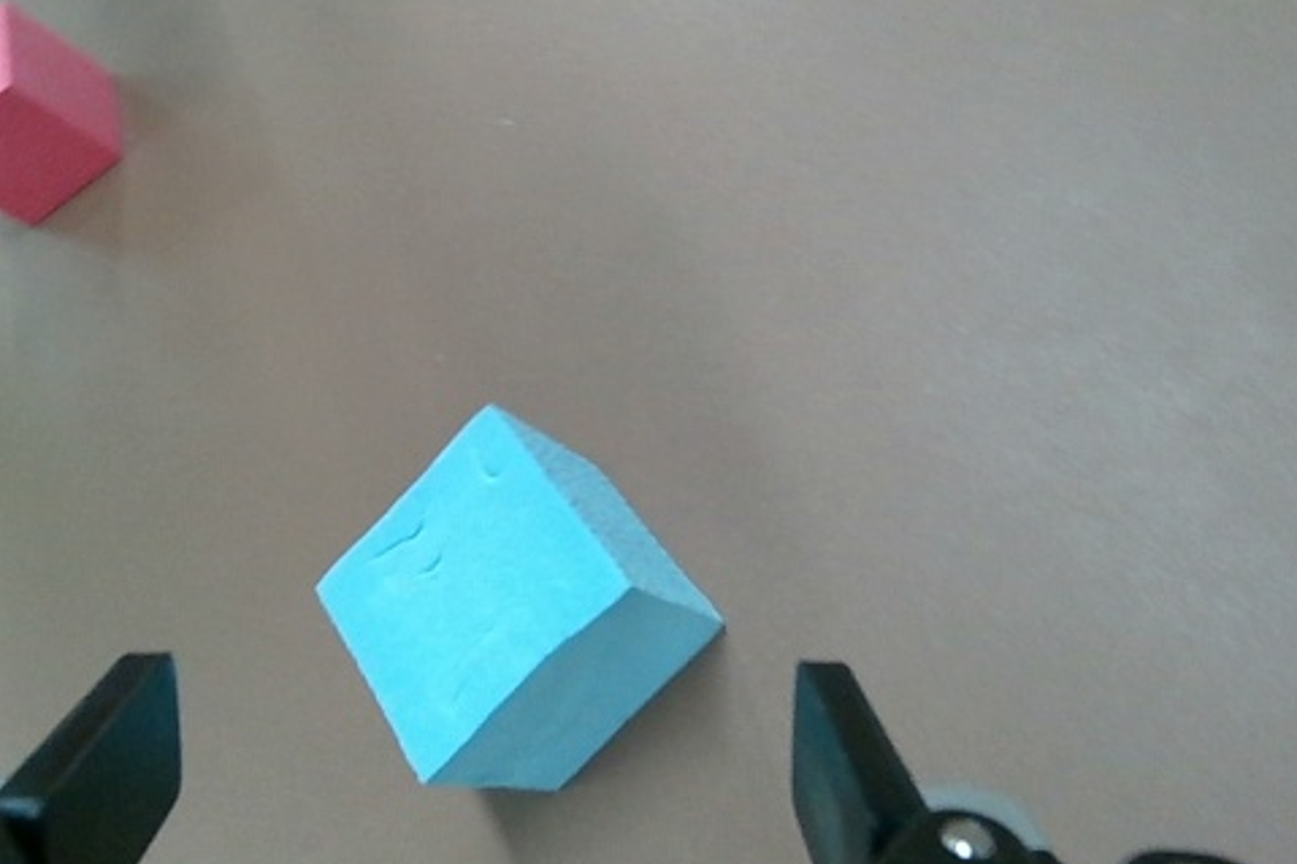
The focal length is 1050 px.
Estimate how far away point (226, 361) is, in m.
0.391
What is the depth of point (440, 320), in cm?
35.1
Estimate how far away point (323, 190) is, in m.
0.402
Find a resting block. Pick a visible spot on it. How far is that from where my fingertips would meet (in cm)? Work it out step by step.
Where the fingertips would meet: at (495, 683), depth ≈ 16.4 cm
Resting block: at (513, 610), depth ≈ 23.0 cm
Ahead = object depth - fingertip depth = 23.0 - 16.4 = 6.6 cm
Right of the fingertips ≈ -0.1 cm
Down from the fingertips ≈ 0.8 cm
Straight-line distance = sqrt(ahead^2 + right^2 + down^2) = sqrt(6.6^2 + (-0.1)^2 + 0.8^2) = 6.6 cm
